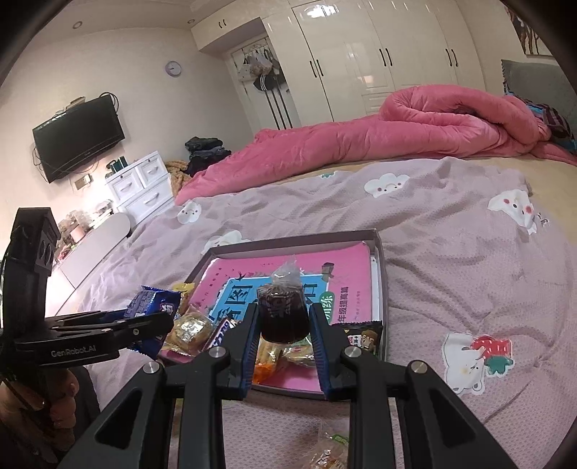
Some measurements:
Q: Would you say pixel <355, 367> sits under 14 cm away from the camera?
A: Yes
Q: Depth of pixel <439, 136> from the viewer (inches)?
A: About 19 in.
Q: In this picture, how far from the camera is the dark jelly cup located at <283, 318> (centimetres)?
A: Approximately 11 cm.
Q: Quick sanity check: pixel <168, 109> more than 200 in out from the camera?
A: No
